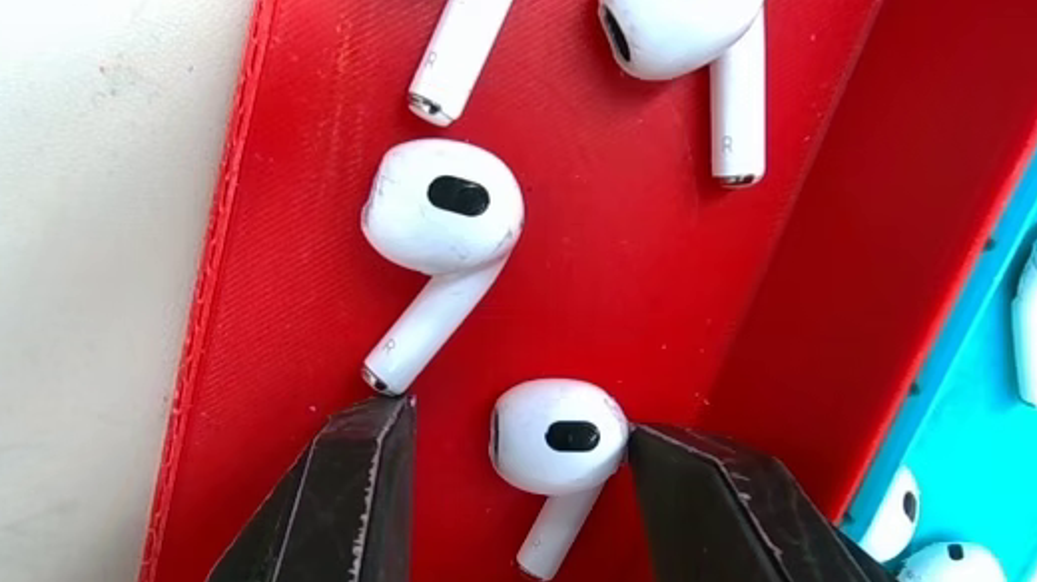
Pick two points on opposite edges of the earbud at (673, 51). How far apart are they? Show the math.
Real size ≈ 1.8 cm
Endpoints: (613, 50), (765, 54)
Size in the image = √((765 - 613)² + (54 - 50)²) = 152 px
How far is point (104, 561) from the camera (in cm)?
10.6
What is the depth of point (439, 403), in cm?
10.4
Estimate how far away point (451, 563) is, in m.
0.114
